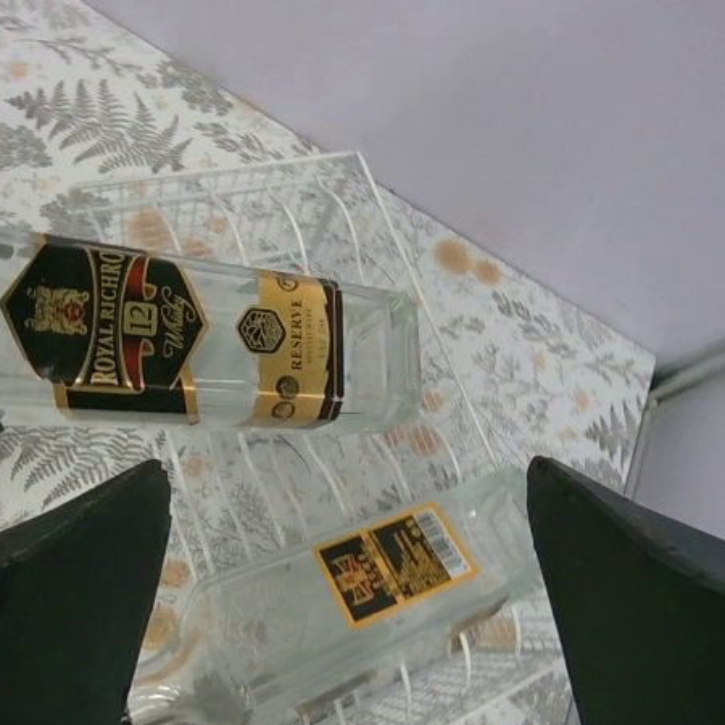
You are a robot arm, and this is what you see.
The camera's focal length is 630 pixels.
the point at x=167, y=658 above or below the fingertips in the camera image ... Below.
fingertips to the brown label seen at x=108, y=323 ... 12.4 centimeters.
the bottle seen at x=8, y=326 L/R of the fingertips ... Left.
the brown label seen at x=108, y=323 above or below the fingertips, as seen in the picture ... Above.
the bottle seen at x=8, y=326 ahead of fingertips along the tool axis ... 7.4 centimeters.
